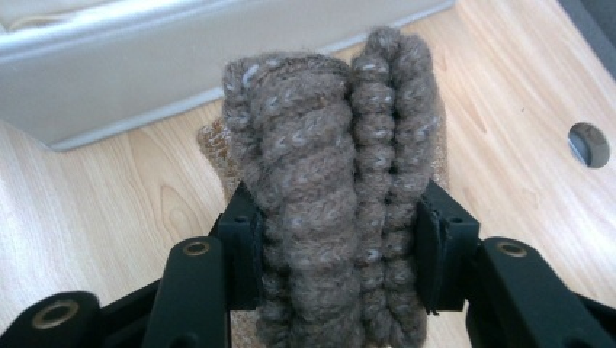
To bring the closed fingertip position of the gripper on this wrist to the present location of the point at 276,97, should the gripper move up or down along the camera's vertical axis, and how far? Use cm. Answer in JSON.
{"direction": "up", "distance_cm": 2.4}

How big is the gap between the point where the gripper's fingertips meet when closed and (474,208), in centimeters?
22.0

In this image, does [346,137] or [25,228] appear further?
[25,228]

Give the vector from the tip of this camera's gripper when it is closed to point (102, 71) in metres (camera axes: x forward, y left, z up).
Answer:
(0.065, 0.125, 0.064)

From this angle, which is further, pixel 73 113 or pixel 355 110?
pixel 73 113

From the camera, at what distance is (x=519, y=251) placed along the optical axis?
0.067 metres

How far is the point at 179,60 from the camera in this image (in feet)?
0.653

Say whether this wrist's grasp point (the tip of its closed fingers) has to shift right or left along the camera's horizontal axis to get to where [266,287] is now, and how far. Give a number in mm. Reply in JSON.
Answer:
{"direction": "left", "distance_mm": 20}

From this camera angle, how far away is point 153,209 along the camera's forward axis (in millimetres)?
230

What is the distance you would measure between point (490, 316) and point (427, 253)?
19 millimetres

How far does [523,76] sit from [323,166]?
0.353 meters

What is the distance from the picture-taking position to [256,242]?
0.076 meters

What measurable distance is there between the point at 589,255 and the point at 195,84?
37.7cm

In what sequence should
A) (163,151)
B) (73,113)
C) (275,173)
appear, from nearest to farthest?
1. (275,173)
2. (73,113)
3. (163,151)

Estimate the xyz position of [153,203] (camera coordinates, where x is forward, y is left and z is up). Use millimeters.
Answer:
(231, 113, -22)

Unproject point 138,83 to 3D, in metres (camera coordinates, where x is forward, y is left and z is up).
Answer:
(0.201, 0.108, 0.058)

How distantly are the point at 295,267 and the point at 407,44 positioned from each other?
6.1cm

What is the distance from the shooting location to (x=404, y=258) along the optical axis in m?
0.085

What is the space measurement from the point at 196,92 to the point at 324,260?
0.210 meters

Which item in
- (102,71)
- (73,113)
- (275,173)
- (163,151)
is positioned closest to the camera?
(275,173)

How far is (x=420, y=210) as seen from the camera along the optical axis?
8.3 cm

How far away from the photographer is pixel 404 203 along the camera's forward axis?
84 mm

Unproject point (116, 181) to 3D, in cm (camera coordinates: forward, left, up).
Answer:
(23.0, 13.9, -0.6)

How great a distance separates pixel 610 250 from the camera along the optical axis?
29.6cm

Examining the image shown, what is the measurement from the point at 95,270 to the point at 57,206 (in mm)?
53

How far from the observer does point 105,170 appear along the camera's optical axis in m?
0.230
